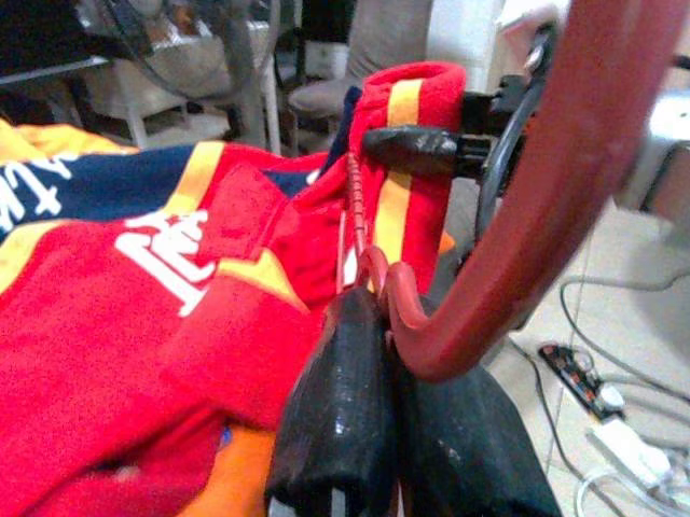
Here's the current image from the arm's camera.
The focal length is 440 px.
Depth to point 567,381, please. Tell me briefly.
The depth of point 567,381 is 109.8 centimetres.
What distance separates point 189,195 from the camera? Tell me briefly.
From the lens, point 189,195 is about 29.9 centimetres away.
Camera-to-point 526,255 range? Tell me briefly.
The range from the camera to point 526,255 is 4.8 centimetres.
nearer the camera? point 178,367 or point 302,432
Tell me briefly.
Out of point 178,367 and point 302,432, closest to the camera is point 302,432.
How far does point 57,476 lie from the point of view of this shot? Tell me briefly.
The distance between the lens and point 57,476 is 12.4 centimetres.
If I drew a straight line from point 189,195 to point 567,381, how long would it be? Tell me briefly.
The distance separating point 189,195 and point 567,381 is roughly 110.0 centimetres.
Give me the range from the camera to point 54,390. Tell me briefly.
The depth of point 54,390 is 14.8 centimetres.
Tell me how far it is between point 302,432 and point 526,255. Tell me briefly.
A straight line from point 302,432 to point 526,255 would be 3.8 centimetres long.
